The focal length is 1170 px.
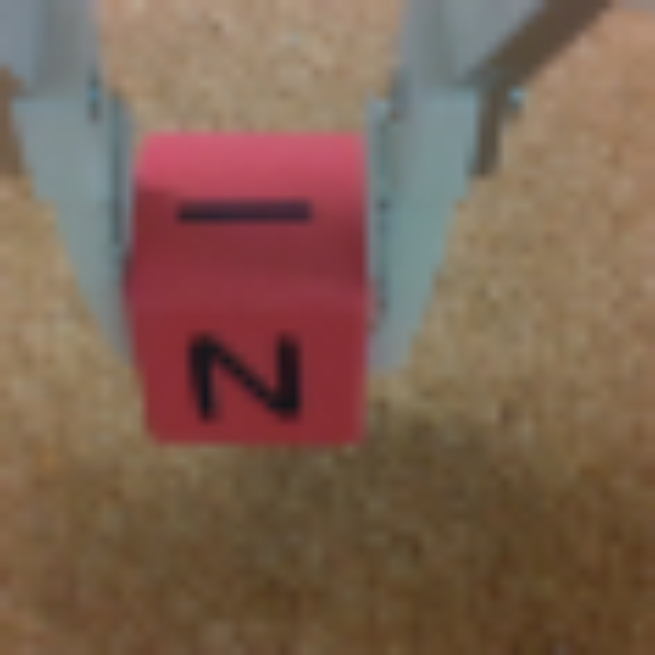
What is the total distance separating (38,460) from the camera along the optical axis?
0.219 m

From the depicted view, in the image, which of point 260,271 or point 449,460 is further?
point 449,460

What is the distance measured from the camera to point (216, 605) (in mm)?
202

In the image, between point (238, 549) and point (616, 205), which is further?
point (616, 205)

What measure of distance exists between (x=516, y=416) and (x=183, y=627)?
7.7cm

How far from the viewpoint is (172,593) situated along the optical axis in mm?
203

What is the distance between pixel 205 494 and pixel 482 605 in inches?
2.09

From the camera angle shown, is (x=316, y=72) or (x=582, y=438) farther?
(x=316, y=72)

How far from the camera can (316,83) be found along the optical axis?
0.948 feet

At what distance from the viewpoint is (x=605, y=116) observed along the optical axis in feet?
0.931

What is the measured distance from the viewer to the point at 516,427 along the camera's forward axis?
0.230 metres

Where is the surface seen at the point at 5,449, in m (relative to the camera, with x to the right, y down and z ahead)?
(-0.061, 0.023, 0.220)

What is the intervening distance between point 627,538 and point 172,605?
8.2 cm

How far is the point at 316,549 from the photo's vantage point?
0.689ft

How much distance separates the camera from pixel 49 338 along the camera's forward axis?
237 mm

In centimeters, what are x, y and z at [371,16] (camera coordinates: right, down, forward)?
(1.2, -8.1, 30.3)

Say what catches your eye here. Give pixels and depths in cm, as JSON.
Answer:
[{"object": "pink block", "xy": [249, 305], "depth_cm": 18.2}]
